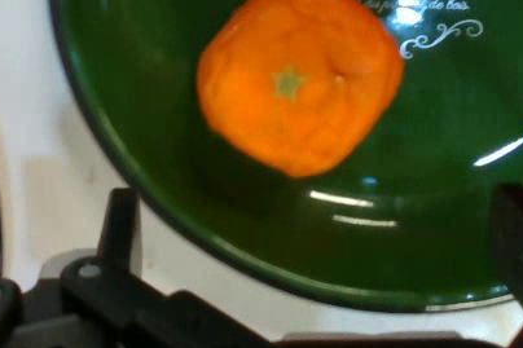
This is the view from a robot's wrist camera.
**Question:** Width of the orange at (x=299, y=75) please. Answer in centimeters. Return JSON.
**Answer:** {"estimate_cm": 5.3}

